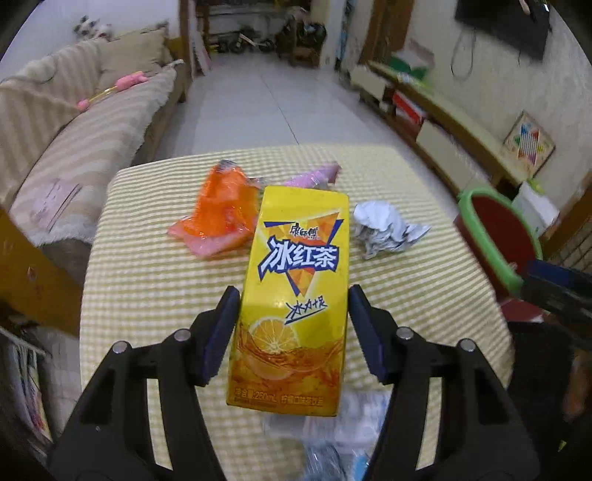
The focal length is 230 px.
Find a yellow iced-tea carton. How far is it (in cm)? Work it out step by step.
Location: (296, 296)
Edges: (241, 296), (347, 305)
Apparent size = √((347 - 241)² + (305 - 296)²) = 106 px
Real size ≈ 5.3 cm
Distance from the camera = focal length · real size / apparent size = 230 · 5.3 / 106 = 11.5 cm
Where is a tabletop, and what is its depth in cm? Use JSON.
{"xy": [155, 281], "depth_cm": 20.1}
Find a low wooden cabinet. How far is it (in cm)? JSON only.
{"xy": [444, 121], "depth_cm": 97.2}
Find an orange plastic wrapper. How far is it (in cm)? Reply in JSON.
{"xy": [218, 214], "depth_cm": 22.1}
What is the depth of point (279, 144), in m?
1.161
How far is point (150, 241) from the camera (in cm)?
22.7
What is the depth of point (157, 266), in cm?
21.0
